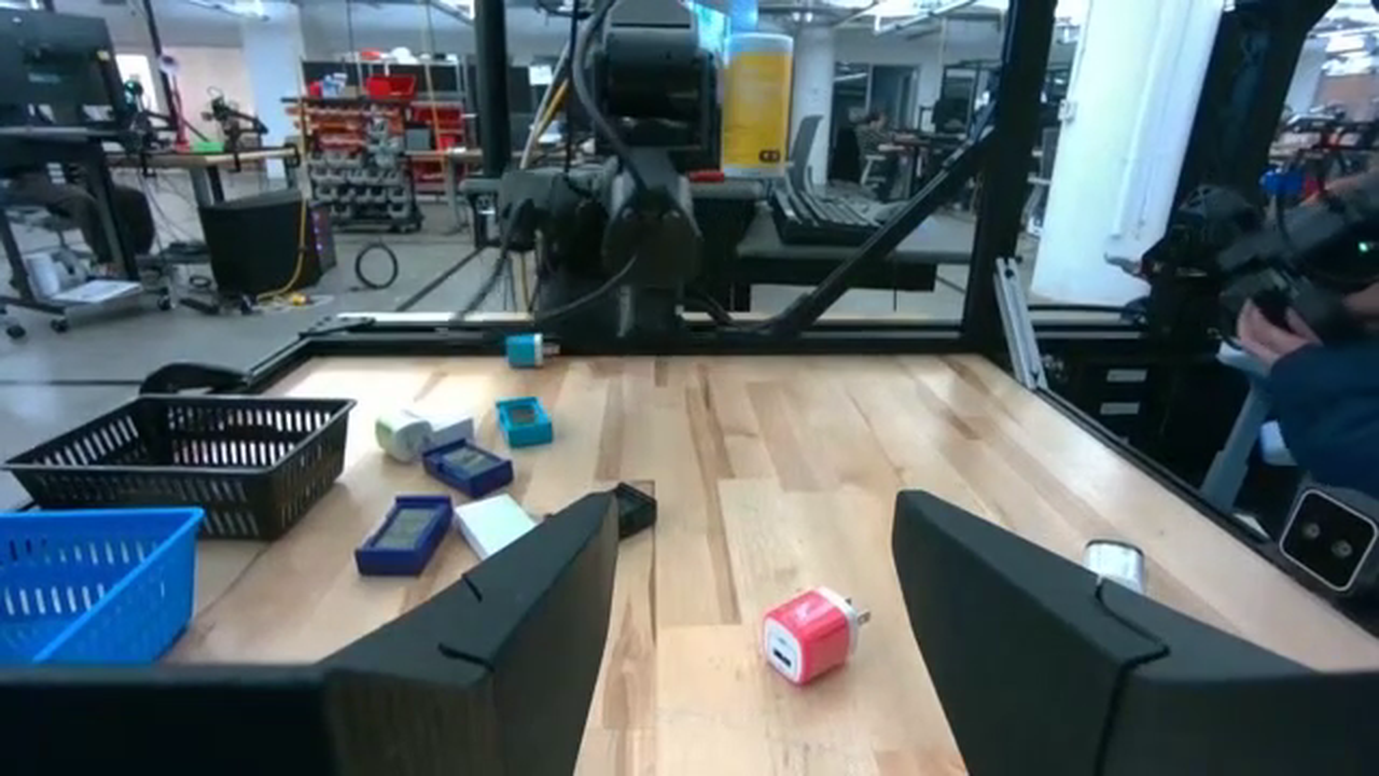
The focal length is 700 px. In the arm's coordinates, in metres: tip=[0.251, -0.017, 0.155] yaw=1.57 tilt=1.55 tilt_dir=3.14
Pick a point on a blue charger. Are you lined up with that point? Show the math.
Blue charger: pixel (462, 464)
Where the gripper would land, going straight down: below the picture
Error right in the picture: about -0.173 m
Error up in the picture: about 0.338 m
Picture right, in the arm's axes = (cos(yaw), sin(yaw)) = (cos(1.57), sin(1.57)) = (0.001, 1.000)
Picture up, in the arm's axes = (-sin(yaw), cos(yaw)) = (-1.000, 0.001)
Move = error right * picture right + error up * picture up = -0.173 * (0.001, 1.000) + 0.338 * (-1.000, 0.001) = (-0.338, -0.173) m
New position = tip + move = (0.251, -0.017) + (-0.338, -0.173) = (-0.087, -0.190) m
Length of the move = sqrt((-0.338)^2 + (-0.173)^2) = 0.380 m
Lined up (within 0.02 m)? 0.380 >= 0.02, so no
